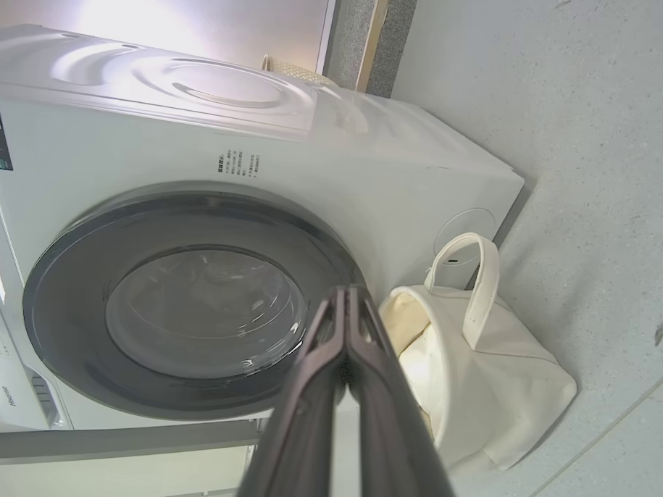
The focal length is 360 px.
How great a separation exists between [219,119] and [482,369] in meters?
0.445

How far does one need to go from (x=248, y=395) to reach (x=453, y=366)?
1.386 feet

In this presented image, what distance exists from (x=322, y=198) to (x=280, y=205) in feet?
0.207

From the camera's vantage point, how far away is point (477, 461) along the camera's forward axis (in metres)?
0.432

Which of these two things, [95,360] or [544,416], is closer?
[544,416]

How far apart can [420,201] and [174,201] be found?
324mm

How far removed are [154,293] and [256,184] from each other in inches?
9.37

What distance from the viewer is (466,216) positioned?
1.771ft

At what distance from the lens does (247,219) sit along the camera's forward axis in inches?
17.19

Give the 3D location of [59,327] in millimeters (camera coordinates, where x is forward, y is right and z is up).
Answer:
(464, -348, -102)

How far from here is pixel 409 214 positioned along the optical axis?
1.715 feet

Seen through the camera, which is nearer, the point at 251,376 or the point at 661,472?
the point at 661,472

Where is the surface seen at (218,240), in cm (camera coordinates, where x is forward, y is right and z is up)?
(46.2, -14.4, 1.1)

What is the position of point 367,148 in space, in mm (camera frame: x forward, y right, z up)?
(476, 48, 134)

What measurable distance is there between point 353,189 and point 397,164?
0.067 m

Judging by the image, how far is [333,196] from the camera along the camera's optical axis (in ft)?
1.598

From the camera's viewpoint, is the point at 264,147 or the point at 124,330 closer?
the point at 264,147

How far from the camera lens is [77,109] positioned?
37.7cm

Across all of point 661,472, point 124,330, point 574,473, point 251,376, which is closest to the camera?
point 661,472

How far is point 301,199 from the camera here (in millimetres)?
482

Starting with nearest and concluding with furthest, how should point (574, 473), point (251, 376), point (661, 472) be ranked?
1. point (661, 472)
2. point (574, 473)
3. point (251, 376)

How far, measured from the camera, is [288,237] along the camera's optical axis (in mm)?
460

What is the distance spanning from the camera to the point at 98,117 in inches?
15.34
